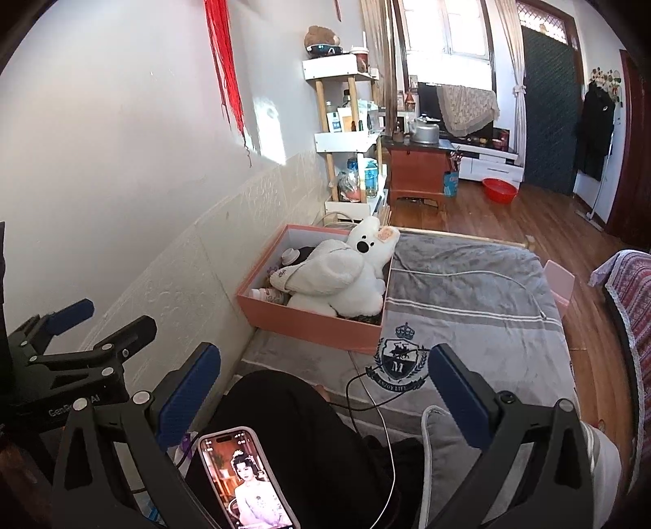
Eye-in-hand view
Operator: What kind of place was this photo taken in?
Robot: It was taken in a home bedroom with a bed covered in grey bedding and a wood-look floor.
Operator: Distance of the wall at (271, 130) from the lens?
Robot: ~61.1 centimeters.
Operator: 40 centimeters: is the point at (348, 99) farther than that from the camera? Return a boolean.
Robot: True
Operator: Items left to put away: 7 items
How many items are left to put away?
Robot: There are 7 items left to put away.
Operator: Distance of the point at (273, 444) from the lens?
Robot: ~24.4 centimeters.
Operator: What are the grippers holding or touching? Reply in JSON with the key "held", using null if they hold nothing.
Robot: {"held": null}
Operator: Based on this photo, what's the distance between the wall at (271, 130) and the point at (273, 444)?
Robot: ~70.5 centimeters.
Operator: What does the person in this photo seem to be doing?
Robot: The person seems to be sitting on a bed with a lit phone by their lap, with grippers held out in front and no clear handling task under way.
